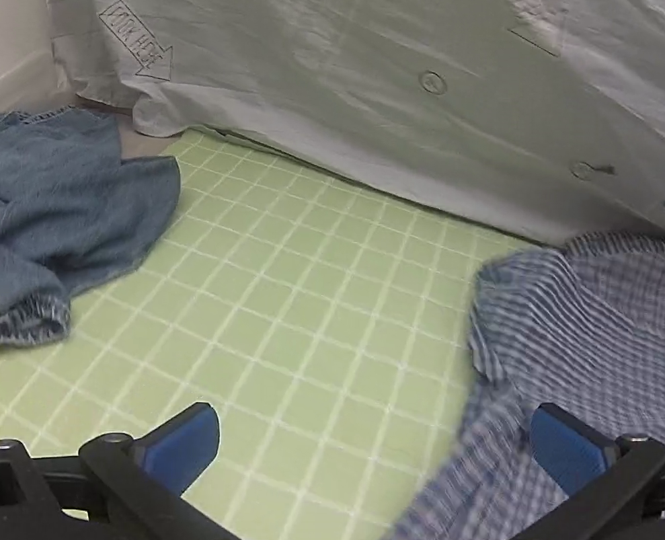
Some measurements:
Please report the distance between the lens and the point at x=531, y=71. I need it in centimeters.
about 43.9 centimeters
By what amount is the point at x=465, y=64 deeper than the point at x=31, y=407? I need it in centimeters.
about 15.3 centimeters
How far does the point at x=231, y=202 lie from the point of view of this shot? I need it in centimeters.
about 54.9 centimeters
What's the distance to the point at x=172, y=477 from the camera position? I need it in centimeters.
about 10.2 centimeters
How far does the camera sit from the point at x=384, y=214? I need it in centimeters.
about 57.4 centimeters
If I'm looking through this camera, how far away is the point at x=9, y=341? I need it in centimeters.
about 34.6 centimeters
